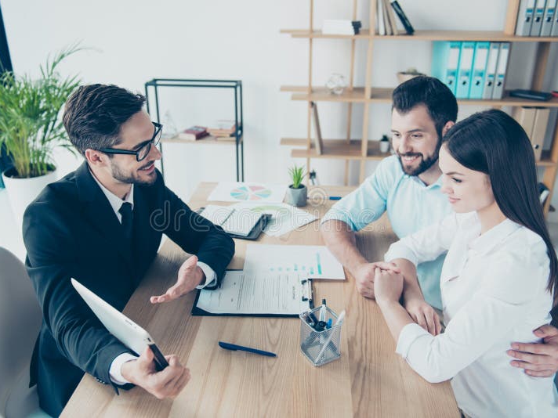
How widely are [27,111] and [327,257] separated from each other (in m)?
2.20

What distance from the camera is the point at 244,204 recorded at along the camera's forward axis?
79.5 inches

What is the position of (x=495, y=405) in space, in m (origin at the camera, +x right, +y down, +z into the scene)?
(0.53, 0.49, 1.24)

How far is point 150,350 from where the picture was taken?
100 centimetres

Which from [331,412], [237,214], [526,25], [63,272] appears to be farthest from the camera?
[526,25]

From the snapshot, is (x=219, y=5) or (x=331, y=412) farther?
(x=219, y=5)

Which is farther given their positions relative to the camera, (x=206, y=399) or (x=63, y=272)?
(x=63, y=272)

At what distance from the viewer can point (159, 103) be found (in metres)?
3.76

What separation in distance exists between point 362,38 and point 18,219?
2556 mm

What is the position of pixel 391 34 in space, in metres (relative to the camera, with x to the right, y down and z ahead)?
(0.71, -1.11, 3.17)

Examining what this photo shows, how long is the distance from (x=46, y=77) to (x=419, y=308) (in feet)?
10.2

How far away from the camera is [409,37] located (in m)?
3.09

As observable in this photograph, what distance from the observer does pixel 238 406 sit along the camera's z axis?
1.05 metres

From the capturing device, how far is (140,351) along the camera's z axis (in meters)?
1.07

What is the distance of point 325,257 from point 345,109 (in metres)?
2.22

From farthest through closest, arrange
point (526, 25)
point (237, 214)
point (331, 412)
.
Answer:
point (526, 25) > point (237, 214) > point (331, 412)

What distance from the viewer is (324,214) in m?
1.97

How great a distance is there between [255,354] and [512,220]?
69 centimetres

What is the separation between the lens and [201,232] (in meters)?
1.66

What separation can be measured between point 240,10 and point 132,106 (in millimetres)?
2250

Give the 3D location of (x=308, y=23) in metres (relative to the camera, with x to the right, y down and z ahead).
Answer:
(0.20, -1.28, 3.42)

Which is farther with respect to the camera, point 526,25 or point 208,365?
point 526,25

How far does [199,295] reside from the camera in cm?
141
